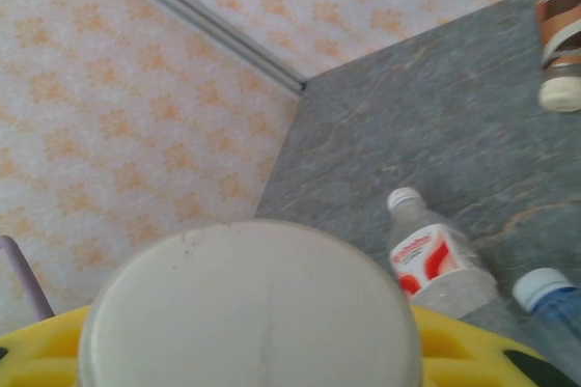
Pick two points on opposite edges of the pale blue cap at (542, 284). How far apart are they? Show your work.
True size ≈ 3.2 cm
Edge pixels: (516, 300), (561, 273)
Size in the image = √((561 − 516)² + (300 − 273)²) = 52 px
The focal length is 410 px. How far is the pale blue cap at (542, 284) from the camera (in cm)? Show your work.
Distance = focal length × true size / size in the image = 410 × 3.2 / 52 = 25.2 cm
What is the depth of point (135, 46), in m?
0.730
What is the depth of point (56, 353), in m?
0.068
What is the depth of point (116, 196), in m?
0.699
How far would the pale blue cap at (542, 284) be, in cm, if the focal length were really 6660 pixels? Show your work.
Distance = focal length × true size / size in the image = 6660 × 3.2 / 52 = 409.8 cm
